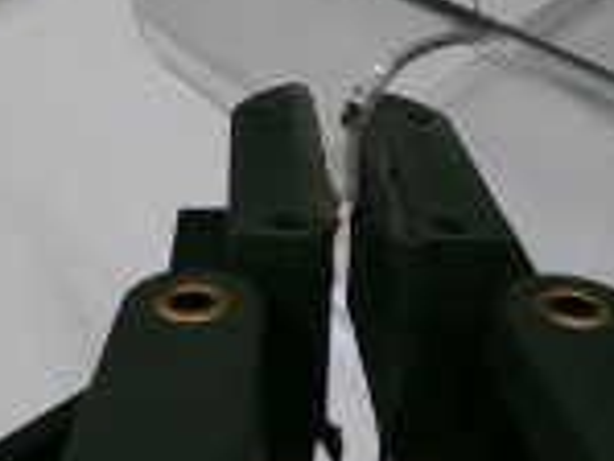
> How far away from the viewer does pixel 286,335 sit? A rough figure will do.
Approximately 3 inches.
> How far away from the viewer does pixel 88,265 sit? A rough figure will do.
Approximately 10 inches.
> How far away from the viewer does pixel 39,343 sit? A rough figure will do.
Approximately 9 inches.
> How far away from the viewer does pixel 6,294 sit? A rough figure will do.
Approximately 10 inches.
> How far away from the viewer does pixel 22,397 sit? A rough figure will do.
Approximately 9 inches.
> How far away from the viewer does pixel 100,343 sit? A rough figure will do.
Approximately 9 inches.
